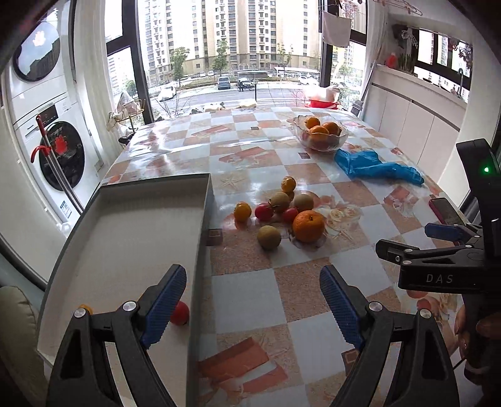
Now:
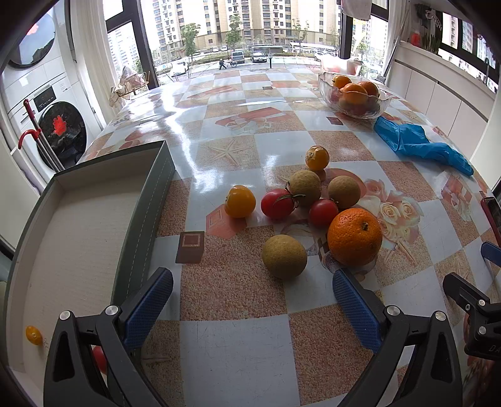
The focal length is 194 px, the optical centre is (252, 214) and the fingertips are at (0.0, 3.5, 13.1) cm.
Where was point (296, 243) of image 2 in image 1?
[274, 228]
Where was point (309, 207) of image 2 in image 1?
[282, 212]
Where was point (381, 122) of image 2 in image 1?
[339, 153]
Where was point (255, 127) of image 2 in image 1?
[247, 164]
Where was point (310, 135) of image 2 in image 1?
[285, 168]
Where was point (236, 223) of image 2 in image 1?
[240, 223]
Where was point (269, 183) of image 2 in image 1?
[259, 200]
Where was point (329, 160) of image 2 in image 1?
[296, 185]
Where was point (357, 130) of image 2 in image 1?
[320, 161]
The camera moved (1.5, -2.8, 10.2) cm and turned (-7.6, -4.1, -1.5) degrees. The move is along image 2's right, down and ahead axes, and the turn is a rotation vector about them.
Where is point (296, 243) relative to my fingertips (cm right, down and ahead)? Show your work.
Same point in image 1: (274, 228)
Lens distortion: small
Without the rotation = (274, 228) rotated by (7.6, 4.1, 1.5) degrees = (288, 203)
Shift in y = 203 − 243 = -40 px
Pixels from centre = 203 − 214 = -11 px
Depth = (focal length × move down − pixels from centre × move ahead) ÷ shift = (194 × (-2.8) − (-11) × 10.2) ÷ (-40) = (-543.2 − (-112.2)) ÷ (-40) = -431 ÷ (-40) = 10.8 cm
Right of the camera = (x − centre x) × depth ÷ focal length = (296 − 252) × 10.8 ÷ 194 = 2.4 cm
Down from the camera = (y − centre y) × depth ÷ focal length = (243 − 214) × 10.8 ÷ 194 = 1.6 cm
Offset = (right, down, depth) − fingertips = (2.4, 1.6, 10.8) − (0.0, 3.5, 13.1) = (2.4, -1.9, -2.3) cm
Would the fingertips close on that exact spot? no
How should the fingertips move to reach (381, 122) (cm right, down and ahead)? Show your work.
Same point in image 1: (339, 153)
Lens distortion: too large to triangulate
Depth ≈ 20.8 cm
Right of the camera ≈ 18.3 cm
Down from the camera ≈ -13.1 cm
Offset = (right, down, depth) − fingertips = (18.3, -13.1, 20.8) − (0.0, 3.5, 13.1) = (18.3, -16.6, 7.7) cm
Would the fingertips close on that exact spot? no
